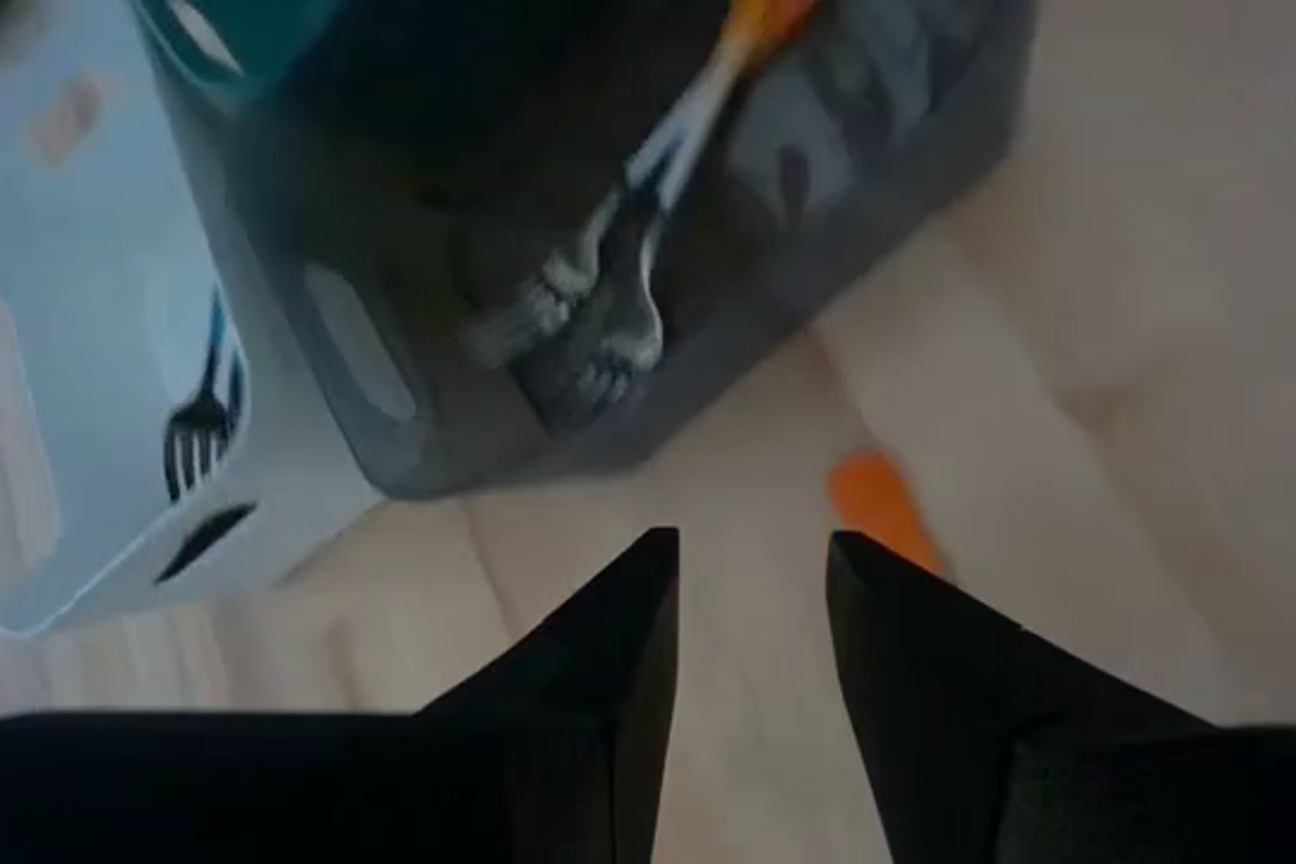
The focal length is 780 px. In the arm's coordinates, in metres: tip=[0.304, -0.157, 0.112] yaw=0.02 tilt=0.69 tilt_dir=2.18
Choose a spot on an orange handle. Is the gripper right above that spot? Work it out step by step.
Orange handle: at (886, 512)
Going straight down, the gripper lands at: (906, 588)
Gap right in the image ≈ -0.004 m
Gap up in the image ≈ 0.021 m
Image right, in the arm's axes = (cos(yaw), sin(yaw)) = (cos(0.02), sin(0.02)) = (1.000, 0.020)
Image up, in the arm's axes = (-sin(yaw), cos(yaw)) = (-0.020, 1.000)
Move = gap right × image right + gap up × image up = -0.004 × (1.000, 0.020) + 0.021 × (-0.020, 1.000) = (-0.004, 0.021) m
Target = tip + move = (0.304, -0.157) + (-0.004, 0.021) = (0.300, -0.136) m
Distance to move = √((-0.004)² + 0.021²) = 0.021 m
Lined up (within 0.02 m)? 0.021 ≥ 0.02, so no
